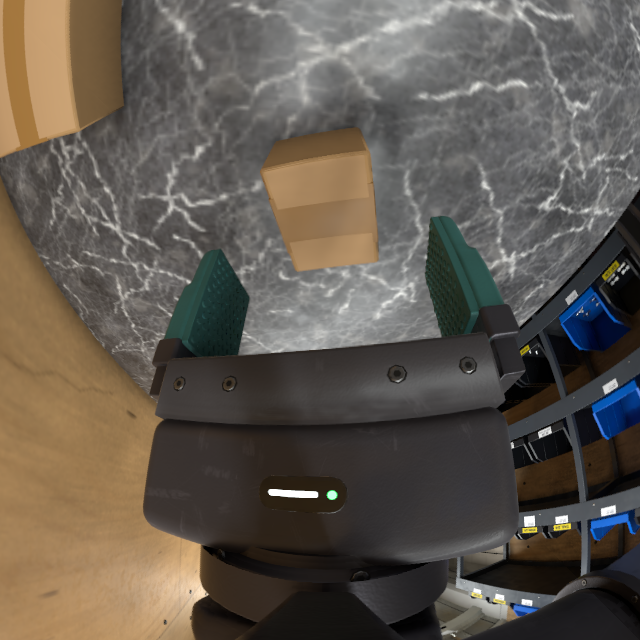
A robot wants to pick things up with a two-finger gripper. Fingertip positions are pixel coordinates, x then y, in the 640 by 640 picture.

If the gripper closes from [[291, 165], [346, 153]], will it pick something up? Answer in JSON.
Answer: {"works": false, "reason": "too_narrow"}

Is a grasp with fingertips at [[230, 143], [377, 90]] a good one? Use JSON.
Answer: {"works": false, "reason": "slips"}

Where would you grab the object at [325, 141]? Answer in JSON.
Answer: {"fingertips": [[268, 204], [387, 187]]}

